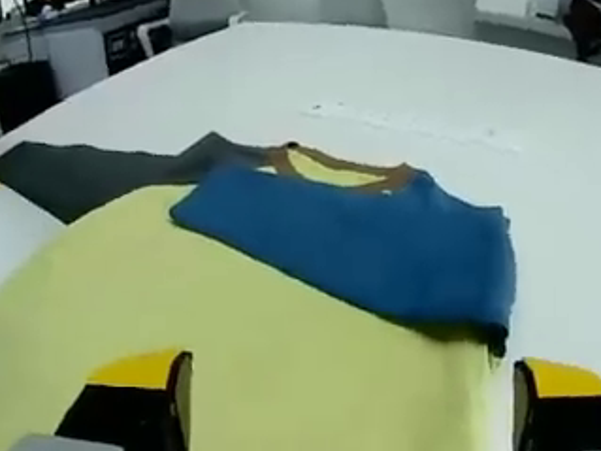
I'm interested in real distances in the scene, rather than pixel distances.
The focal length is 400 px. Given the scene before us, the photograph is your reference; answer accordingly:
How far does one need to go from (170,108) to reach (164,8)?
6.669 ft

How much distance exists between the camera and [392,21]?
2332mm

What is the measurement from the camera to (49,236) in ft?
1.047

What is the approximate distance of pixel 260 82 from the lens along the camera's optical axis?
1.985 ft

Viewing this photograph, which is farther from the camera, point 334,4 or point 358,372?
point 334,4

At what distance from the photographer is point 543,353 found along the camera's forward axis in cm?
20.6

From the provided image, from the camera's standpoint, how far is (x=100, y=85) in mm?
666

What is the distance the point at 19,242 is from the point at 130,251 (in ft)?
0.448

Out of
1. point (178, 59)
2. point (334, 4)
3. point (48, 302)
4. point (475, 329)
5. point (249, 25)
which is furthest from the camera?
point (334, 4)

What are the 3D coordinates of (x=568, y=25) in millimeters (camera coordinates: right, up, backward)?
(1361, 1000, -1509)

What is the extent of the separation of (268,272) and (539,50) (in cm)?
209.4

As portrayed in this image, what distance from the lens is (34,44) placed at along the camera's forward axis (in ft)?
6.332

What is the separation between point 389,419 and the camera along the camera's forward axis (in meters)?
0.186

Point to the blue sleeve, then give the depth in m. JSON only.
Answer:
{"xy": [362, 248], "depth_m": 0.284}

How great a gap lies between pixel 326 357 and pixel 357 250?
0.296ft

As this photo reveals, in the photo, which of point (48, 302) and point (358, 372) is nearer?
point (358, 372)

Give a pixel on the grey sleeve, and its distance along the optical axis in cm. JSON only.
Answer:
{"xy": [100, 176], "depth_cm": 38.9}

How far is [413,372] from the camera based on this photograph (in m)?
0.206

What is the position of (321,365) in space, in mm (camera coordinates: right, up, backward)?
(10, -79, -216)
